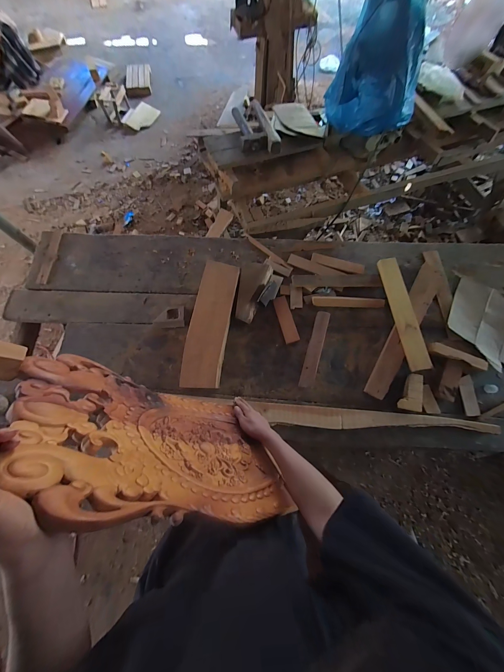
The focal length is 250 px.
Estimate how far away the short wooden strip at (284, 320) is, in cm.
95.6
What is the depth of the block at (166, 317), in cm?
94.5
